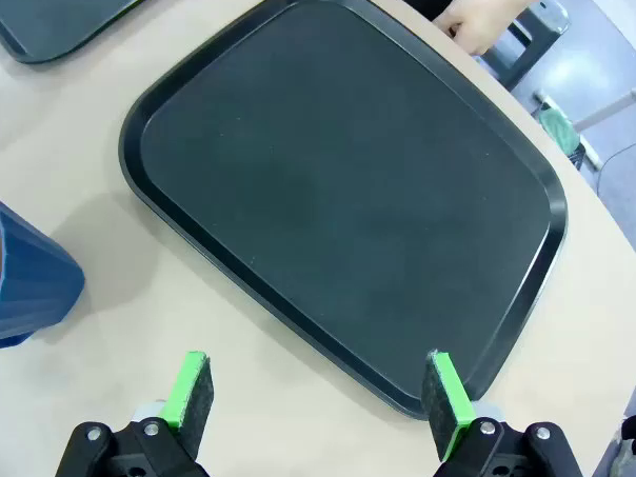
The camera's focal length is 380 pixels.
In terms of distance to the camera, which is greater: point x=337, y=111 or point x=286, y=406?
Point x=337, y=111
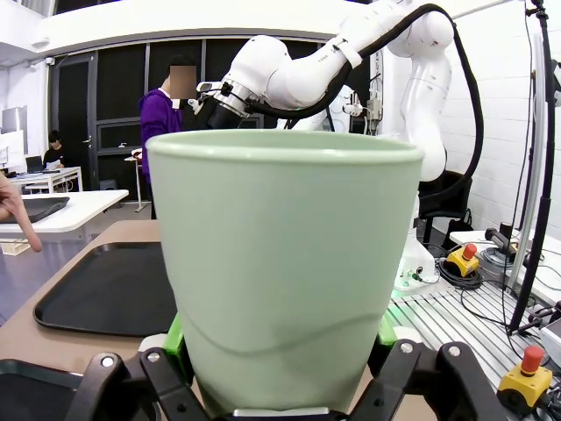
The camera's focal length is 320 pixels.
In terms of distance to the camera, which is greater: point x=433, y=243 or point x=124, y=41?
Point x=124, y=41
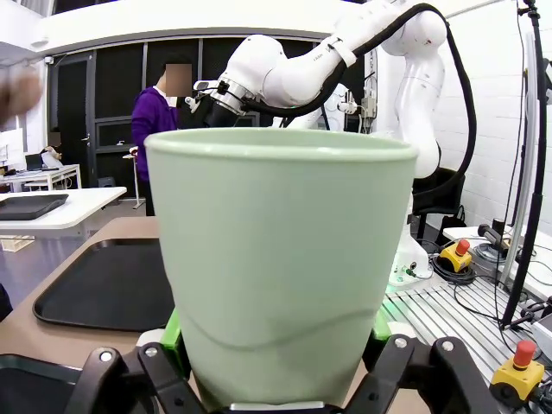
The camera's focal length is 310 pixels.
In terms of distance to the camera, which is greater: point x=85, y=61 or point x=493, y=83?
Point x=85, y=61
